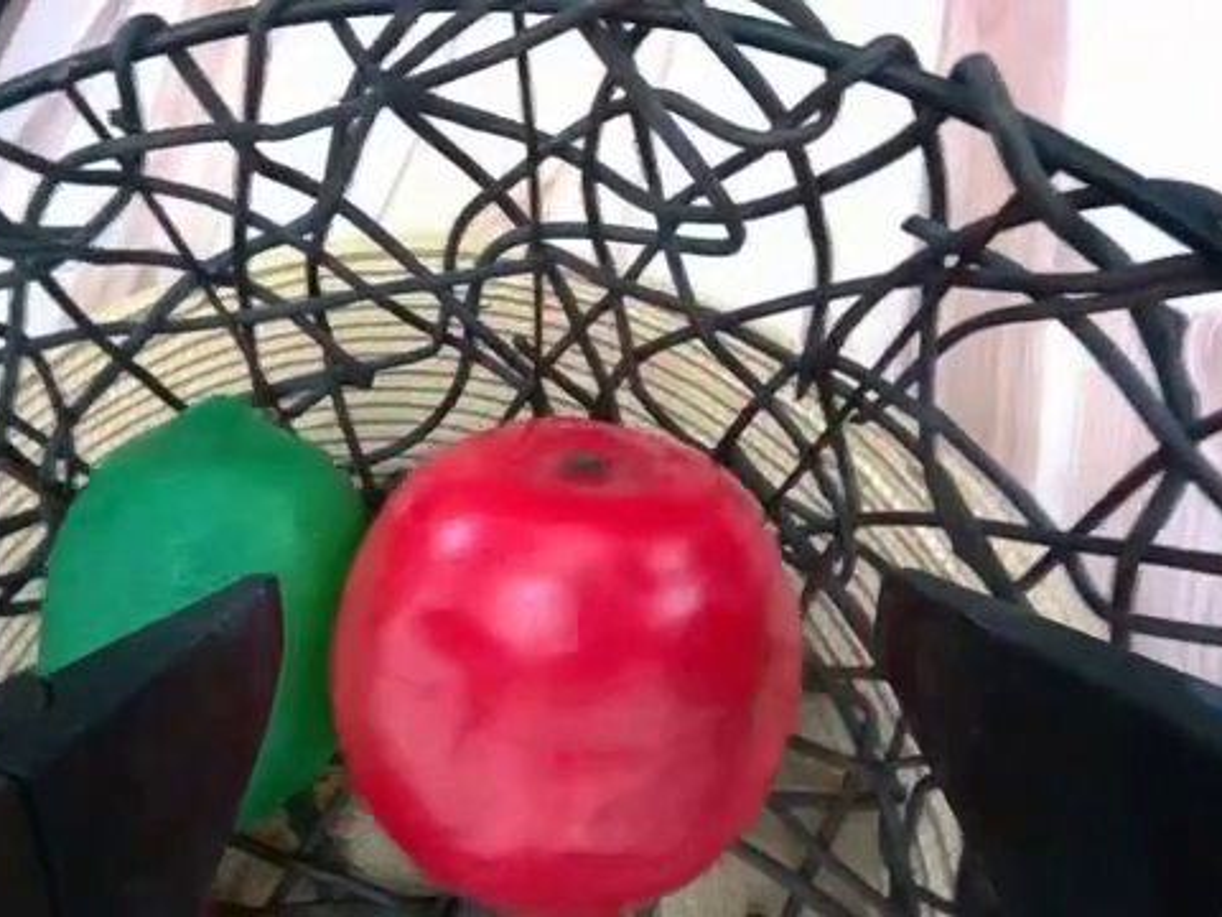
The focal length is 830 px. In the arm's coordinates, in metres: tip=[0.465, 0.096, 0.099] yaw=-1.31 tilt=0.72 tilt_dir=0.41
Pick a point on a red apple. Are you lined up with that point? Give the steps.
Red apple: pixel (568, 668)
Spot straight below the gripper: (583, 621)
Offset right in the image ≈ -0.003 m
Offset up in the image ≈ -0.007 m
Image right, in the arm's axes = (cos(yaw), sin(yaw)) = (cos(-1.31), sin(-1.31)) = (0.258, -0.966)
Image up, in the arm's axes = (-sin(yaw), cos(yaw)) = (0.966, 0.258)
Move = offset right * image right + offset up * image up = -0.003 * (0.258, -0.966) + (-0.007) * (0.966, 0.258) = (-0.008, 0.001) m
Goal = tip + move = (0.465, 0.096) + (-0.008, 0.001) = (0.457, 0.097) m
Length of the move = sqrt((-0.008)^2 + 0.001^2) = 0.008 m
Lined up (within 0.02 m)? 0.008 < 0.02, so yes
